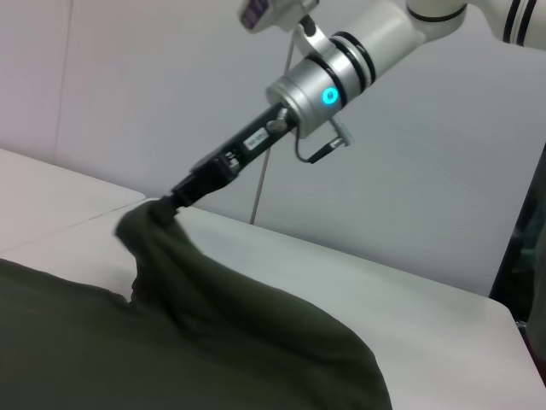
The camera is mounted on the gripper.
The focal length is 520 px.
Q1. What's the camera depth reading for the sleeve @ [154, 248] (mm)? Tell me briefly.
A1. It's 481 mm away.

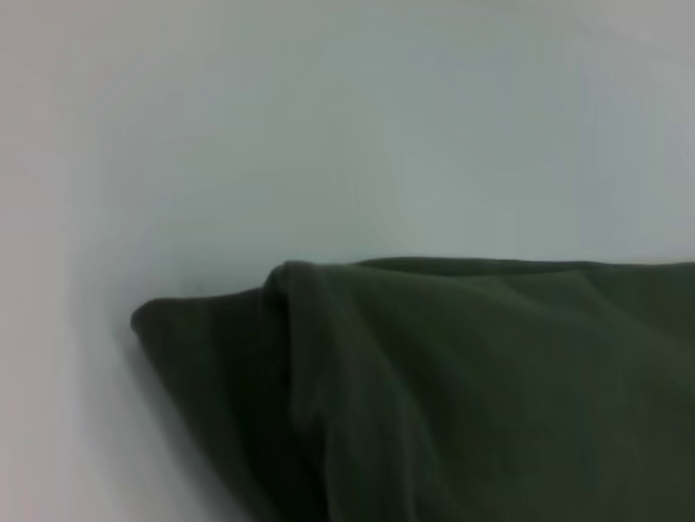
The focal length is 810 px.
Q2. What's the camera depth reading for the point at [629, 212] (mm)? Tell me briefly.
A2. It's 380 mm away.

